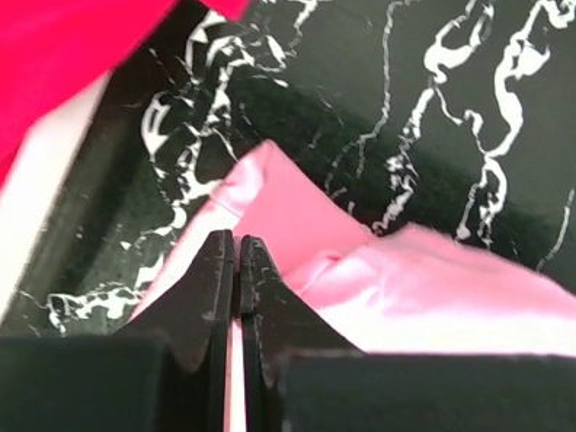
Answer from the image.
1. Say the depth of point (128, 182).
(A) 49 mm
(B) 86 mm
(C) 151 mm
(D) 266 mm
(D)
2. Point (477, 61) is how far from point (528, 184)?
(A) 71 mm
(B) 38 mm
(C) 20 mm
(A)
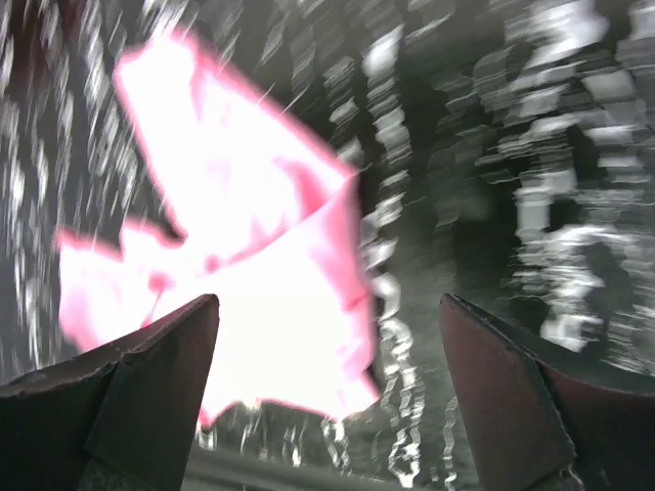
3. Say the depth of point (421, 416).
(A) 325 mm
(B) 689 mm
(A)
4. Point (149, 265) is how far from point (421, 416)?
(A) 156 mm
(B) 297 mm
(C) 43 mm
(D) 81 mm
(B)
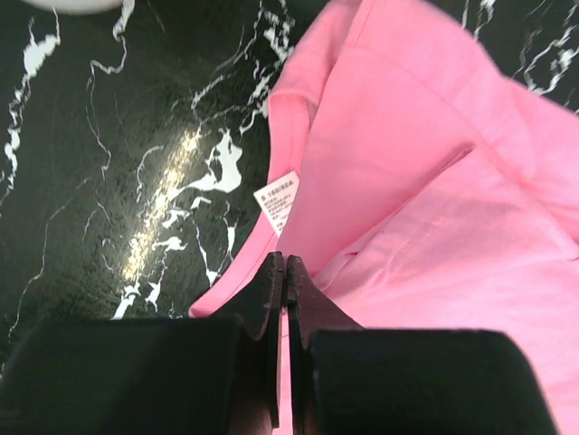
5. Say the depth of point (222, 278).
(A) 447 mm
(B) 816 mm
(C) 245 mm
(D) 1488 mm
(C)
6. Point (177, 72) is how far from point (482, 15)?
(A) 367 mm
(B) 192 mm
(B)
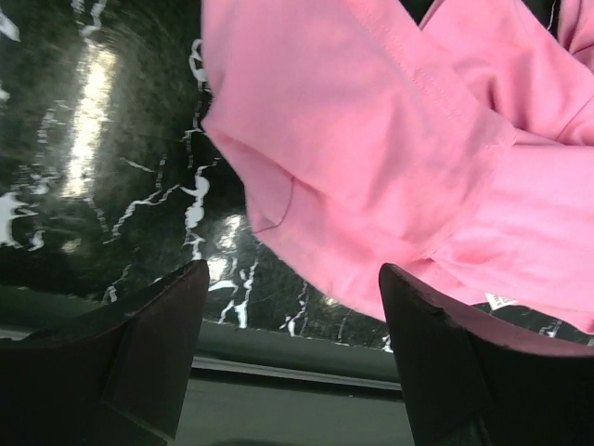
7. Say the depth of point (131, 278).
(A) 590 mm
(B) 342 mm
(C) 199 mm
(C)
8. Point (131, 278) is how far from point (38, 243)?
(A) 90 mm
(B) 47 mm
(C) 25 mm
(B)
